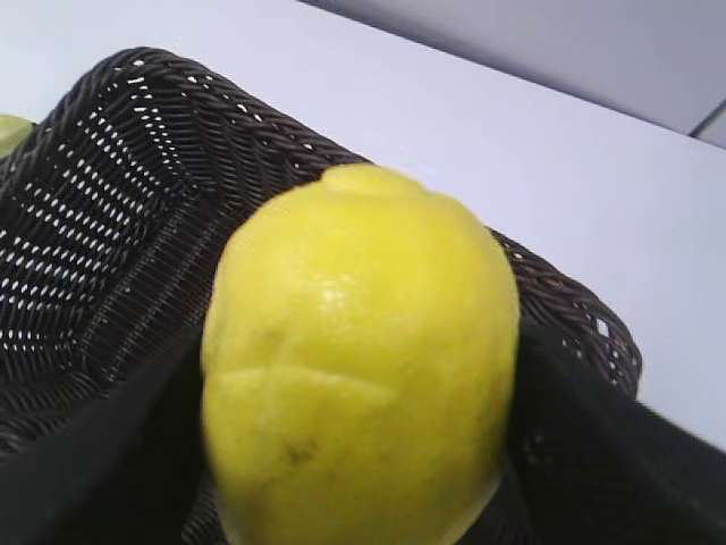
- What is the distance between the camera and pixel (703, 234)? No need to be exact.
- About 33 cm
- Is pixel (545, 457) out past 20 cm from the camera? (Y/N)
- N
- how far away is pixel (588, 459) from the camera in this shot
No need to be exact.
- About 9 cm
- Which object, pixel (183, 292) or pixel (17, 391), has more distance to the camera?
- Pixel (183, 292)
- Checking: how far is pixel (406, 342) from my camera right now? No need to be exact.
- About 8 cm
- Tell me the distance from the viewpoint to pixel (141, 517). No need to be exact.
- About 9 cm
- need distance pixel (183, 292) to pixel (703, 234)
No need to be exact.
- About 31 cm
